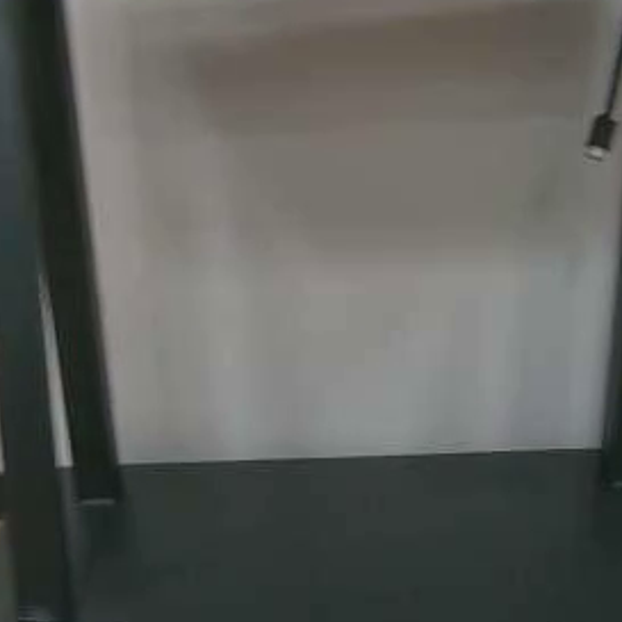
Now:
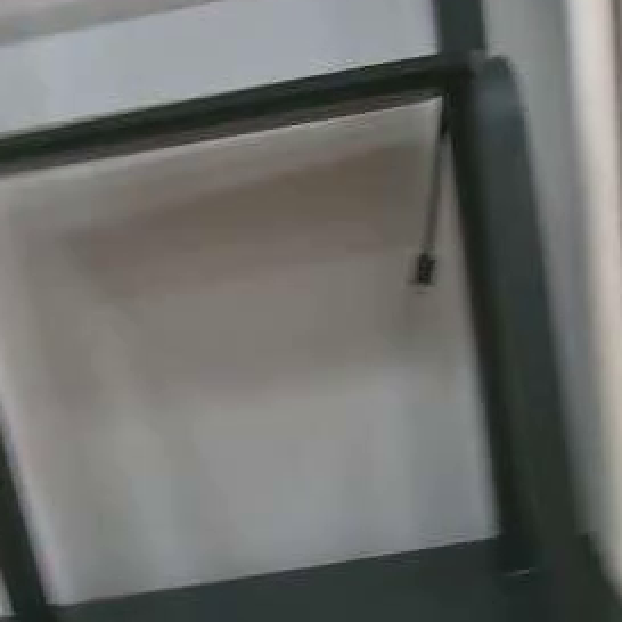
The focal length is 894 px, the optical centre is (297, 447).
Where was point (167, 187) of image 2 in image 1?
[307, 9]
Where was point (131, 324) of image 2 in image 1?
[240, 163]
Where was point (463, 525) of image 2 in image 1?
[563, 430]
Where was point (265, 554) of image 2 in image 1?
[343, 437]
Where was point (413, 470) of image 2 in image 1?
[517, 366]
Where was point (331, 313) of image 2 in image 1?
[462, 180]
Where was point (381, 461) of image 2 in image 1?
[485, 351]
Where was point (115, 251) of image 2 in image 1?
[236, 76]
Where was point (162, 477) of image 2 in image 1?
[247, 339]
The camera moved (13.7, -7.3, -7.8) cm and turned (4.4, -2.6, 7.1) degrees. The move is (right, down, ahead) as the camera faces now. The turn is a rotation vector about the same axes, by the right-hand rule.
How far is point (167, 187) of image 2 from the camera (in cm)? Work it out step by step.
Same point in image 1: (307, 9)
Lens distortion: small
Corrected for the turn = (307, 9) rotated by (-4.4, 2.6, -7.1) degrees = (298, 91)
Parallax in x = 298 - 167 = 131 px
Pixels from centre = 298 - 297 = 1 px
Depth = (focal length * move right - pixels from centre * move ahead) / parallax = (894 * 13.7 - 1 * (-7.8)) / 131 = (12247.8 - (-7.8)) / 131 = 12255.6 / 131 = 93.6 cm
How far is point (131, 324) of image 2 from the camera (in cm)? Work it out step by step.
Same point in image 1: (240, 163)
Lens distortion: small
Corrected for the turn = (240, 163) rotated by (-4.4, 2.6, -7.1) degrees = (252, 244)
Parallax in x = 252 - 131 = 121 px
Pixels from centre = 252 - 297 = -45 px
Depth = (focal length * move right - pixels from centre * move ahead) / parallax = (894 * 13.7 - (-45) * (-7.8)) / 121 = (12247.8 - 351) / 121 = 11896.8 / 121 = 98.3 cm
